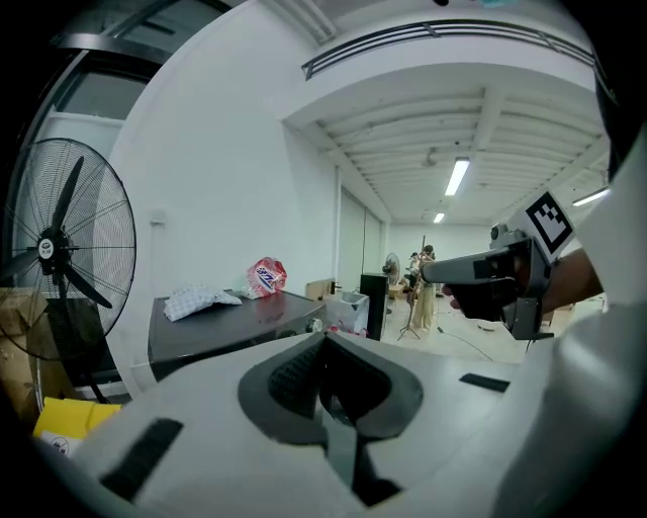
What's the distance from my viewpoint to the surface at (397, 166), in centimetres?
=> 229.1 cm
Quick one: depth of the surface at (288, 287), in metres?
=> 1.504 m
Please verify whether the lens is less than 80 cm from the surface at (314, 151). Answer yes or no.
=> no
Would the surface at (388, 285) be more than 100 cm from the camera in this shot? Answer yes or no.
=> yes
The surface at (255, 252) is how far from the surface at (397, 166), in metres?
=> 2.682 m
